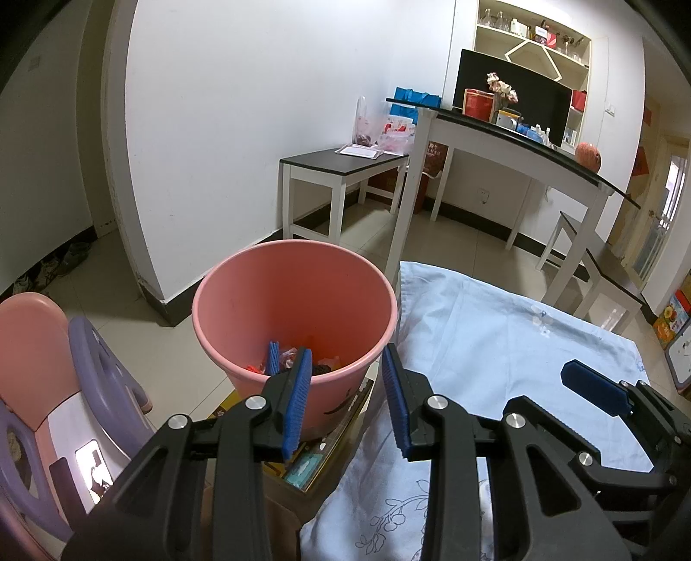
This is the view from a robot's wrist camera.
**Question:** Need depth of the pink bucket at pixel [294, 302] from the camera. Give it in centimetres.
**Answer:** 40.0 cm

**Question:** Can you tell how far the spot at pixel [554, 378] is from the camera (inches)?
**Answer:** 10.1 in

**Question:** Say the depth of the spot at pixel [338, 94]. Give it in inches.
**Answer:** 43.8 in

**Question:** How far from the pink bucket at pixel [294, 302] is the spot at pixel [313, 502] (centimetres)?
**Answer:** 39.9 cm

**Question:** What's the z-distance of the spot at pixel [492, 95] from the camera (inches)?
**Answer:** 40.5 in

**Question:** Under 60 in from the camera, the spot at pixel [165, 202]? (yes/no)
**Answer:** yes

